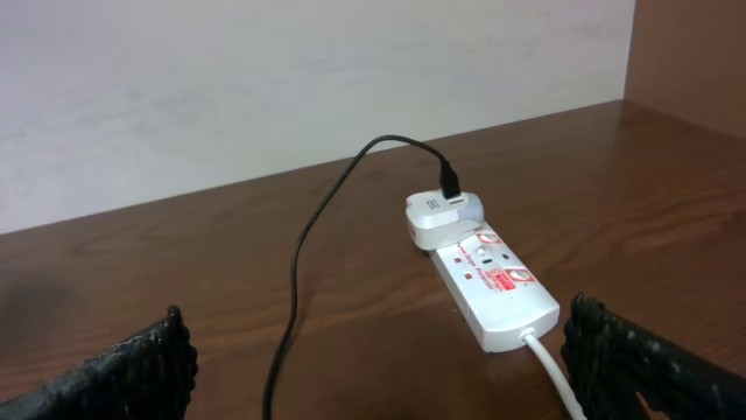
[request] Operator check: the socket @ column 495, row 286 left or right of TCP?
[reply] Right, I think.
[request] How far ahead of the fingertips, along the gripper's axis, is the socket @ column 495, row 286? Measure in m. No need to be exact.
[reply] 0.17 meters forward.
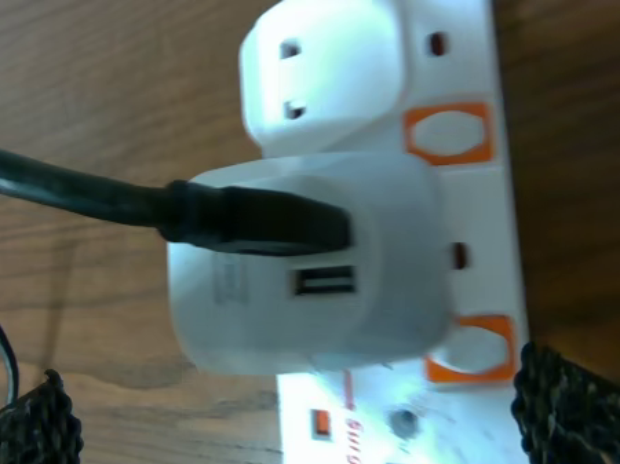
[request] How far ahead of the fingertips, along the gripper's axis, is the strip? Measure in m. No need to be exact.
[reply] 0.02 meters forward.
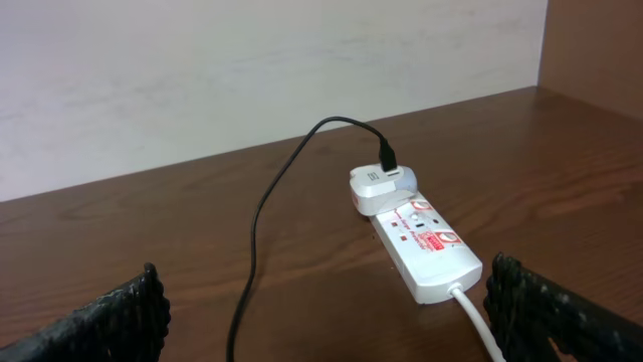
[request] How far ahead of the fingertips, along the gripper's axis, is the white adapter @ column 377, row 186? Measure in m. No need to be exact.
[reply] 0.25 meters forward.
